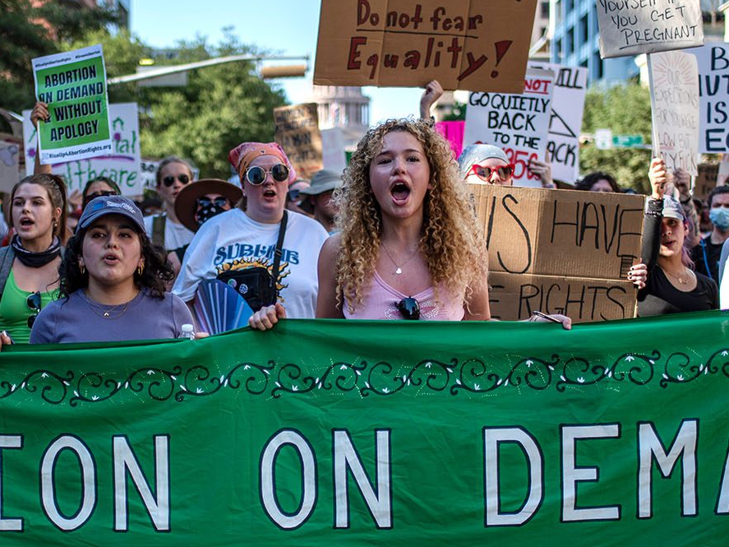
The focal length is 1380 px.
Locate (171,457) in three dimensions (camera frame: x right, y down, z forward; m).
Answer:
(-0.57, 0.54, 4.03)

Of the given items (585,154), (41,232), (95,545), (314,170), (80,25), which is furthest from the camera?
(585,154)

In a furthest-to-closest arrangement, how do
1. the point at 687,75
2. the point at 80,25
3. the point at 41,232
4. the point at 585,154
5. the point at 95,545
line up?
the point at 585,154 > the point at 80,25 > the point at 687,75 > the point at 41,232 > the point at 95,545

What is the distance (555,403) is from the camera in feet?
13.6

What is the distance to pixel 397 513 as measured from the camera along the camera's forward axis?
4056 mm

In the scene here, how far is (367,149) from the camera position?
4.81m

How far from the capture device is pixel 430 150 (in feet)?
15.7

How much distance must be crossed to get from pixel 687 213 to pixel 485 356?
4.50m

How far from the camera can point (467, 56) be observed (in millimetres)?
6805

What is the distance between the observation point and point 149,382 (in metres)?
4.07

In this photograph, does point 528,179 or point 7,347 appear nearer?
point 7,347

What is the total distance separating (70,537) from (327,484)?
775 millimetres

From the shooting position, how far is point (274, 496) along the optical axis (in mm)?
4036

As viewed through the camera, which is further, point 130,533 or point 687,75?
point 687,75

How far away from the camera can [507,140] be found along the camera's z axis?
10.6 metres

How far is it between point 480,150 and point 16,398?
3444 millimetres

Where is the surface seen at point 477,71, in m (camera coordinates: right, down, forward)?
(0.54, -0.96, 6.77)

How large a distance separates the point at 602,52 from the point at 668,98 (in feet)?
4.04

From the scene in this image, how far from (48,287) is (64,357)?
161 centimetres

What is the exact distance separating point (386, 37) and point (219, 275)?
155 cm

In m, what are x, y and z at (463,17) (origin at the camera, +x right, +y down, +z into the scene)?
(0.47, -1.23, 6.79)

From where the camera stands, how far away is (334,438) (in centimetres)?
409

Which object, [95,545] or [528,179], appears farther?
[528,179]
